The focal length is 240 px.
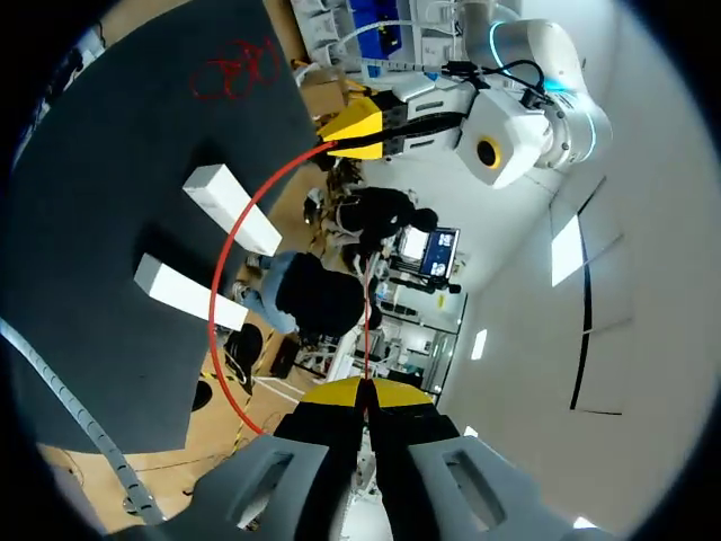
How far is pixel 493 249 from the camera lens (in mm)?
3813

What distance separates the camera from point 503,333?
320.3 centimetres

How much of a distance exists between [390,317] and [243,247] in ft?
18.359

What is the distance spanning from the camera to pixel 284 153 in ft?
2.118

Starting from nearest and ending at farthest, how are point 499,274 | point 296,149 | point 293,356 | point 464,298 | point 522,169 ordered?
1. point 522,169
2. point 296,149
3. point 293,356
4. point 499,274
5. point 464,298

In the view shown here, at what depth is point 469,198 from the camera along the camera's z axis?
295.8 centimetres

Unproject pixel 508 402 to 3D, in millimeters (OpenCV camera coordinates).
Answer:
(1667, 1496, 2139)

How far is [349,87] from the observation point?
1422 millimetres

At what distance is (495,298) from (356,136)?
4.723 m

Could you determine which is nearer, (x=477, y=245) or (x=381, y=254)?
(x=381, y=254)

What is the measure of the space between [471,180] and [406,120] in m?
2.996

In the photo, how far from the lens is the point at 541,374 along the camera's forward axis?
1715mm

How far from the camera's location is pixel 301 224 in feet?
7.194

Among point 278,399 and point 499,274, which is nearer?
point 278,399

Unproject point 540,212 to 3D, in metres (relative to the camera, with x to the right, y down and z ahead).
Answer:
(2.369, -0.866, 2.536)

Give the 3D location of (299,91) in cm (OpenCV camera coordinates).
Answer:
(-22.1, -59.9, 58.0)

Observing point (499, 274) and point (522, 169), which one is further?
point (499, 274)

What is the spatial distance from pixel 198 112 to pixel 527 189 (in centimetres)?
317.9

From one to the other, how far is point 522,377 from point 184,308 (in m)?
2.933

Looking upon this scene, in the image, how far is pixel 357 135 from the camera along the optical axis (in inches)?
6.33

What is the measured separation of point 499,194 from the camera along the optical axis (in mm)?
2639

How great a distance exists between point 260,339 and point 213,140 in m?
1.253

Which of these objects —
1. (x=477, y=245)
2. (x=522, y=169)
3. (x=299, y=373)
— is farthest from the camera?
(x=477, y=245)
